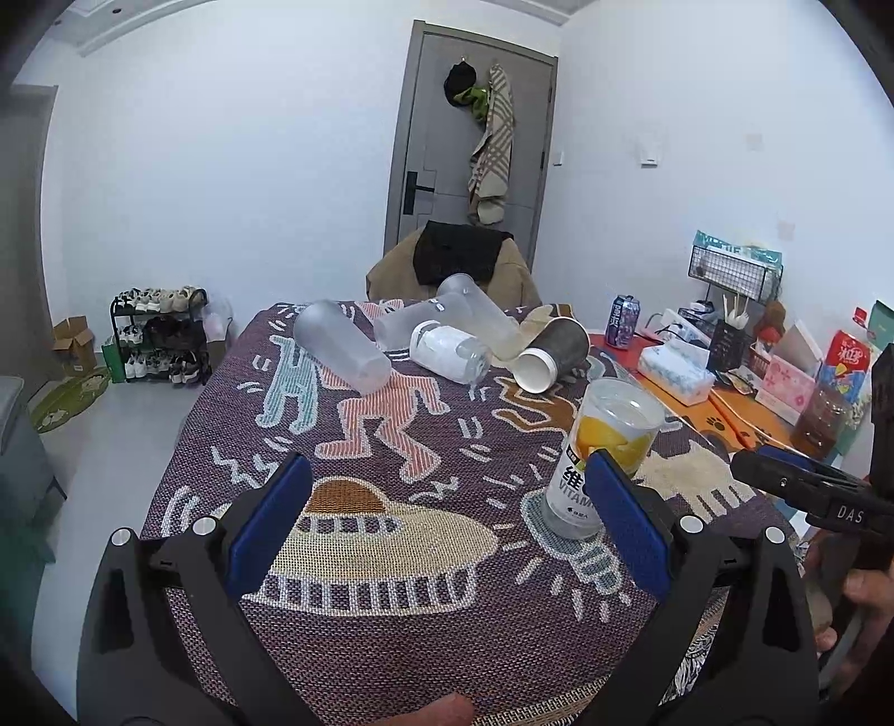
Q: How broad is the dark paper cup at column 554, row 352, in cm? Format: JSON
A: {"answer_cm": 6.7}
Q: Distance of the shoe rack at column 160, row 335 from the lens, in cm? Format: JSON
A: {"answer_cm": 143.9}
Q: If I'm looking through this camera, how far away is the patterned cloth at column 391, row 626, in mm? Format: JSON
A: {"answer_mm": 176}
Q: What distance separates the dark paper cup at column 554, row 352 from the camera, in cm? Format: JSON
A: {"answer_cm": 47.1}
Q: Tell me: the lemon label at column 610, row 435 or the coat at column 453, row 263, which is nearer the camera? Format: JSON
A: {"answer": "lemon label"}
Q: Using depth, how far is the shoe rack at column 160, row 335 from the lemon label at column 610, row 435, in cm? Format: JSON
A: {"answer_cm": 213.5}
